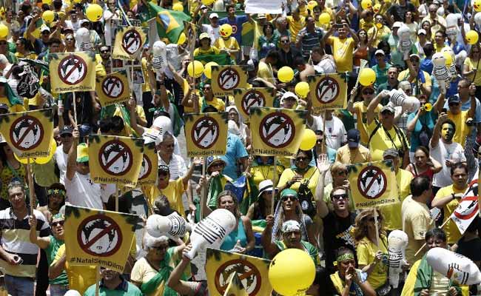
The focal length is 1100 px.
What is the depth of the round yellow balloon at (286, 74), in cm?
1487.5
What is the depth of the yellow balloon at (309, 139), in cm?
1099.2
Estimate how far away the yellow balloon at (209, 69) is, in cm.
1498.4
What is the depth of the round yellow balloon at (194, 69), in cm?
1493.8
